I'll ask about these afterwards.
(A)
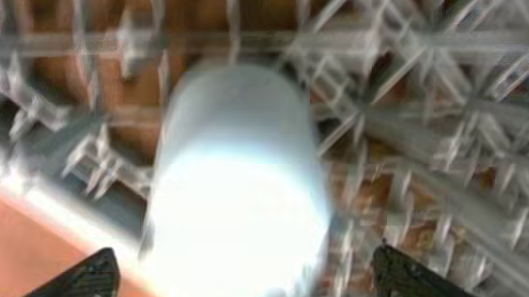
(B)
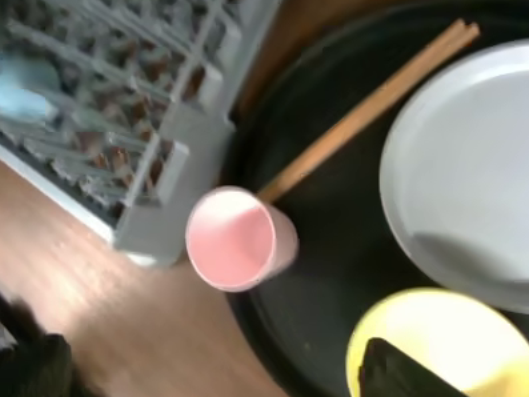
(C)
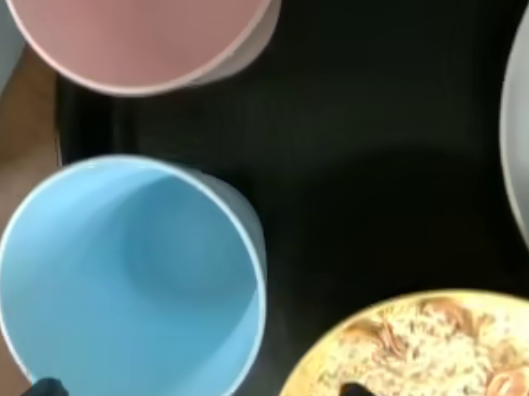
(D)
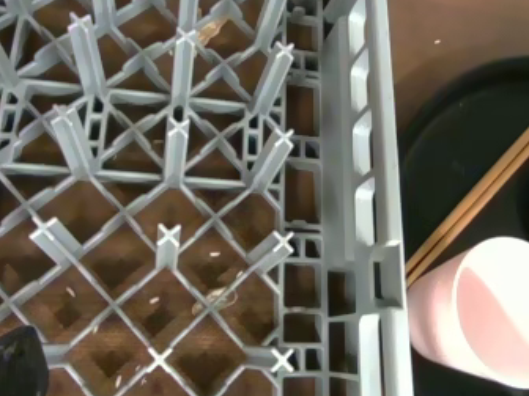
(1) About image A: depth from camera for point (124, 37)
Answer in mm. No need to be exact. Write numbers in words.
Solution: one hundred sixty-five millimetres
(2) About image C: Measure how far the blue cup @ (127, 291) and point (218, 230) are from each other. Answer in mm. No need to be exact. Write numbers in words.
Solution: forty-three millimetres
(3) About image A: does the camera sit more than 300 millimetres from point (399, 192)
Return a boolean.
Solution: false
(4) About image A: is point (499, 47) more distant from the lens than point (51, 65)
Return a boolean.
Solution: true
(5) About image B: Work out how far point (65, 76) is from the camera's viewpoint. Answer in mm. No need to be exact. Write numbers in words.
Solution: five hundred thirty-one millimetres
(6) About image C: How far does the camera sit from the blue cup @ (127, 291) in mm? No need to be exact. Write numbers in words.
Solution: two hundred seventeen millimetres
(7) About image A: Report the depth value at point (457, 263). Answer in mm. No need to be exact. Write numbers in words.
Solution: two hundred fifty-three millimetres
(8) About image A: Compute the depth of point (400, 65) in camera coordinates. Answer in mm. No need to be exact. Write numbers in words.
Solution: one hundred ninety millimetres
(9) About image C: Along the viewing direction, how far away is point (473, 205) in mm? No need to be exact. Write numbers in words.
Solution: two hundred twenty-two millimetres
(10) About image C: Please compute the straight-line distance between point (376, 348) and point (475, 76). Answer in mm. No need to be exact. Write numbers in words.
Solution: one hundred six millimetres
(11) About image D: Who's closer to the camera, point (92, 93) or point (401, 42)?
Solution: point (92, 93)
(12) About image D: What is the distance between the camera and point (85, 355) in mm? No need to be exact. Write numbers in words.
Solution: two hundred ninety-eight millimetres
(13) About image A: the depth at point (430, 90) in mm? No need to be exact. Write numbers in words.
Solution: one hundred ninety-nine millimetres
